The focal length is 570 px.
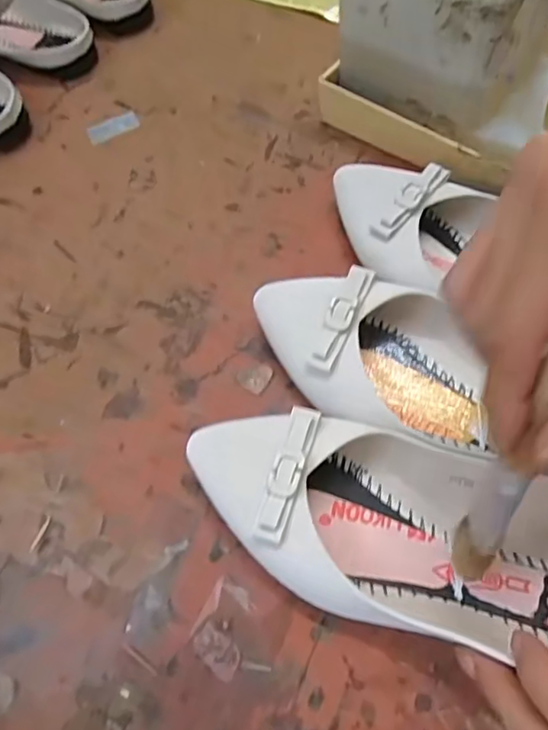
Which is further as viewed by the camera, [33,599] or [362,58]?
[362,58]

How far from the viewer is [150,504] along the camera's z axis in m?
0.329

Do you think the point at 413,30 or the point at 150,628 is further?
the point at 413,30

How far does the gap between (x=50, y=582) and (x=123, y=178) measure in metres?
0.291

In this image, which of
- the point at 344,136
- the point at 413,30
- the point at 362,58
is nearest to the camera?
the point at 413,30

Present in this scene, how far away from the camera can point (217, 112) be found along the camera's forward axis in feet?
1.547

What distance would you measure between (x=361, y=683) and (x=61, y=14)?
22.19 inches

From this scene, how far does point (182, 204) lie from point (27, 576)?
26.7 centimetres

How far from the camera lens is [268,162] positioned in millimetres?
441

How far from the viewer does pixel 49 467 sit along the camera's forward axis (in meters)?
0.347

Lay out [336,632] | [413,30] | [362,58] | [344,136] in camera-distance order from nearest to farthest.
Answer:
[336,632]
[413,30]
[362,58]
[344,136]

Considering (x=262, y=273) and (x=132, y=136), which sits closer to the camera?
(x=262, y=273)

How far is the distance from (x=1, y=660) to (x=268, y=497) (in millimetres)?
161

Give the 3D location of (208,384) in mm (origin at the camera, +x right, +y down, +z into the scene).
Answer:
(-39, 12, 360)

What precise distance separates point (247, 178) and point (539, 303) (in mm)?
312

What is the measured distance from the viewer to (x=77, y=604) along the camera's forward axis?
30.9 cm

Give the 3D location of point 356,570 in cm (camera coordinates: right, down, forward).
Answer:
(4.4, 10.6, 29.4)

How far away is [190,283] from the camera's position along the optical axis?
1.295 feet

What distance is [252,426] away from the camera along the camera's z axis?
312 millimetres

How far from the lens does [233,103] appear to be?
476 millimetres

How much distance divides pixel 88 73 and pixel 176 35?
0.285ft

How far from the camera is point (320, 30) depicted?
1.630 feet

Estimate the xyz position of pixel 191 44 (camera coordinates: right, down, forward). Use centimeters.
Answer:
(-7.2, -28.5, 51.3)
